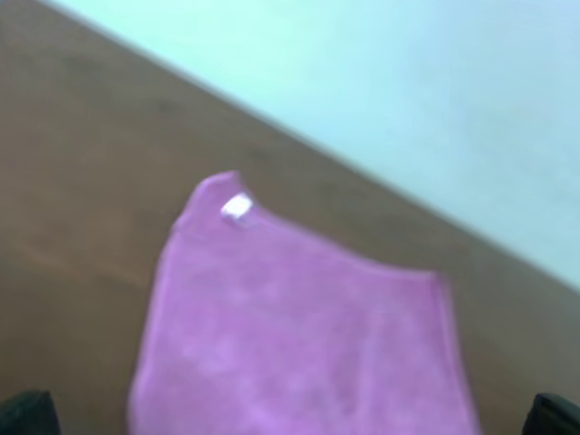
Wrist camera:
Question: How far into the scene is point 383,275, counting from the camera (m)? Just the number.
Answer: 0.530

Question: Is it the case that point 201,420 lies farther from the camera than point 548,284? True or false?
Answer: False.

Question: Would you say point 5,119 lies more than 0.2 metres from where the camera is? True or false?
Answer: True.

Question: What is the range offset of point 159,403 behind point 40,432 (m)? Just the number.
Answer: 0.185

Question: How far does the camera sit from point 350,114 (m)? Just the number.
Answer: 0.666

